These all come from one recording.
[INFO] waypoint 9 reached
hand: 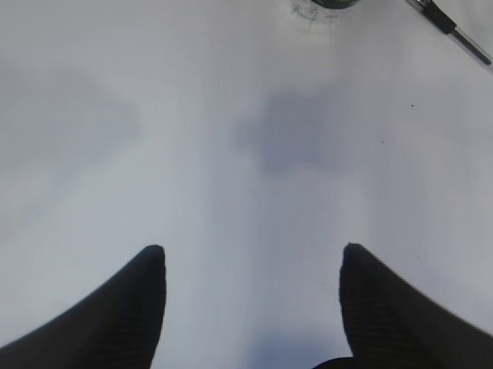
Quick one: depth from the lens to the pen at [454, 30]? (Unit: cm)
around 32 cm

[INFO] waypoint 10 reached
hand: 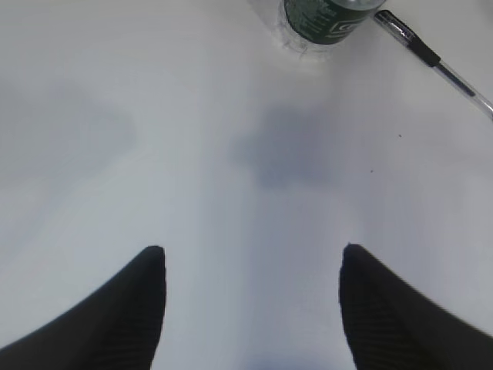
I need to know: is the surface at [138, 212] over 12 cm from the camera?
yes

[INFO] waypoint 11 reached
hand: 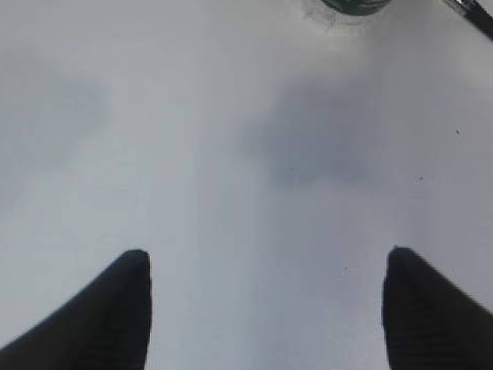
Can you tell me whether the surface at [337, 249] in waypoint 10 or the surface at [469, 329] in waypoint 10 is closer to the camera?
the surface at [469, 329] in waypoint 10

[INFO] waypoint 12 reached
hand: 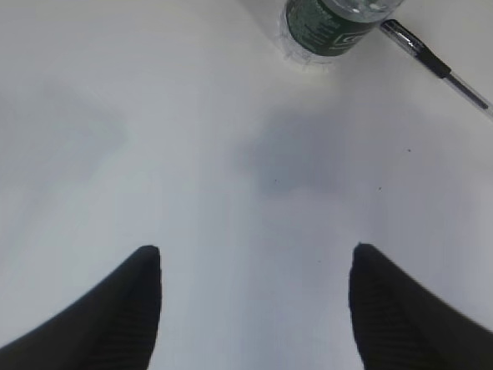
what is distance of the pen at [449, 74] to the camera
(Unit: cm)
around 34 cm

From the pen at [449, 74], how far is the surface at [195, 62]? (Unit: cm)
around 21 cm

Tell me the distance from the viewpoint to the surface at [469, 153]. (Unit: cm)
around 34 cm

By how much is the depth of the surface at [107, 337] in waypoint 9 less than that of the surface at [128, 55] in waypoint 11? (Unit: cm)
22 cm

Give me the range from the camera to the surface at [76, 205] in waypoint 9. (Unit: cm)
around 27 cm

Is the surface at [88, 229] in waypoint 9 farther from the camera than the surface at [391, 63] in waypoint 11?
no

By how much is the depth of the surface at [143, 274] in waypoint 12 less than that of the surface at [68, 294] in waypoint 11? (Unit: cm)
18 cm

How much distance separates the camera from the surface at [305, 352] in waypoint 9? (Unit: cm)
around 30 cm

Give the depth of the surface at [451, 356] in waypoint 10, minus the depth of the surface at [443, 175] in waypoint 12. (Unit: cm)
-27 cm

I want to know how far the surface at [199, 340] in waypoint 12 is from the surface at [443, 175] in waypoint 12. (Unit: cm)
around 23 cm

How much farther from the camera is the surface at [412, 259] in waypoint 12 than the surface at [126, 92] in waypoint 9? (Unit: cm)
5 cm

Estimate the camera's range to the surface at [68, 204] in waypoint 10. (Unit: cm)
around 28 cm

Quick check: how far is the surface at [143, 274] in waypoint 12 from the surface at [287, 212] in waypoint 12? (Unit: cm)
around 22 cm

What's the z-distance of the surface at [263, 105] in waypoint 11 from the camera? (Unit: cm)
around 31 cm

